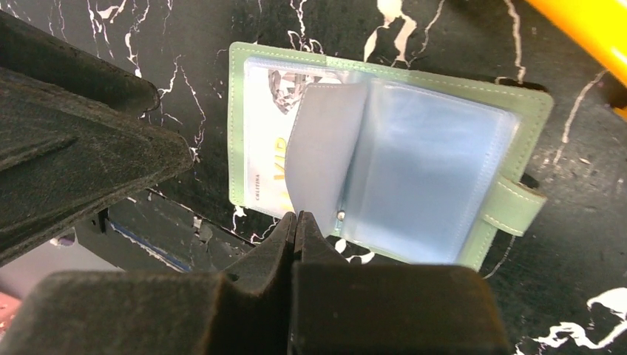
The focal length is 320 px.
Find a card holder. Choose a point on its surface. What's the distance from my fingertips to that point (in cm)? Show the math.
Where the fingertips would meet: pixel (297, 218), depth ≈ 14.9 cm
Card holder: pixel (395, 146), depth ≈ 15.8 cm
Forward = object depth - fingertip depth = 15.8 - 14.9 = 0.9 cm
Right of the fingertips ≈ 4.8 cm
Down from the fingertips ≈ -3.5 cm
Distance = √(forward² + right² + down²) = √(0.9² + 4.8² + (-3.5)²) = 6.0 cm
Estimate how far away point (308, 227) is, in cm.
11.7
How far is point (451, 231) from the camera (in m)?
0.163
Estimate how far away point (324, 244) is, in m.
0.100
